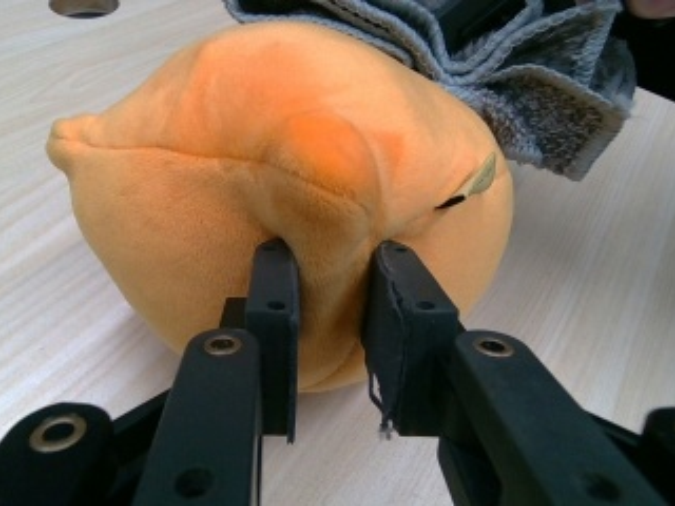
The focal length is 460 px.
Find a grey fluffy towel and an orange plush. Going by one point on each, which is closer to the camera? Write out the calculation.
Grey fluffy towel: pixel (541, 72), depth ≈ 14.8 cm
Orange plush: pixel (283, 138), depth ≈ 8.8 cm
Comparison: 8.8 < 14.8
Closer to the camera: orange plush
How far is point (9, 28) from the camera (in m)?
0.308
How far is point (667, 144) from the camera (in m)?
0.317
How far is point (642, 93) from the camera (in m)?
0.358
